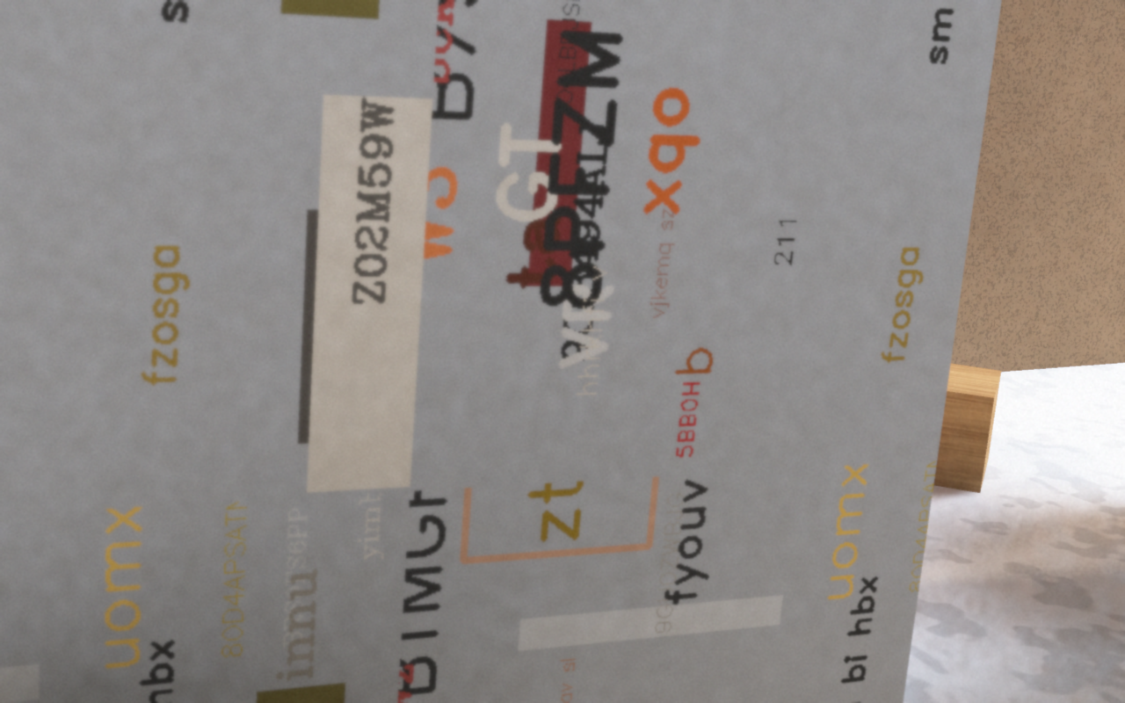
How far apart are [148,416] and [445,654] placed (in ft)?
0.145

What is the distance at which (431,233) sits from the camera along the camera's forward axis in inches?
6.67

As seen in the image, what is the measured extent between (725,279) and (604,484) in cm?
2.7

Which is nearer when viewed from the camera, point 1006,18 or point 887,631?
point 887,631

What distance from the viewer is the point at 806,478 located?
196 millimetres

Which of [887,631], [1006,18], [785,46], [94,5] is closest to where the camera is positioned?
[94,5]

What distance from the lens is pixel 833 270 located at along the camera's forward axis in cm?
19.0

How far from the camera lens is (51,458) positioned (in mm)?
160

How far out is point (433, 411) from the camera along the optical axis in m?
0.175

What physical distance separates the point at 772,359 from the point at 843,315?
1.0 centimetres

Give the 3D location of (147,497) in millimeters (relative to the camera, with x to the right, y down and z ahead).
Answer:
(-42, 15, 165)

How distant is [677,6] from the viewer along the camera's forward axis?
17.4cm

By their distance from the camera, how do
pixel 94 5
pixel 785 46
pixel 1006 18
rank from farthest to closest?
pixel 1006 18, pixel 785 46, pixel 94 5

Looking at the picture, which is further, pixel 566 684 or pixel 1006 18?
pixel 1006 18

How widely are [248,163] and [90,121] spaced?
0.051ft

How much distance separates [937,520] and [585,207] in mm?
152

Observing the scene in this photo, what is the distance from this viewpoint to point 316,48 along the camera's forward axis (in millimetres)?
160

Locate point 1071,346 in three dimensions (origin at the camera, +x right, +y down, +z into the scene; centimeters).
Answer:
(13.5, -0.1, 43.1)

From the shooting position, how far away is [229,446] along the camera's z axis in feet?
0.548

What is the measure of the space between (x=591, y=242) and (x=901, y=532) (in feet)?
0.192

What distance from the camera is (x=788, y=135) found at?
18.3 cm

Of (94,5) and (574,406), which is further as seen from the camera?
(574,406)

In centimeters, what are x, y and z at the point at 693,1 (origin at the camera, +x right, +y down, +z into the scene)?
(1.4, -3.7, 17.4)
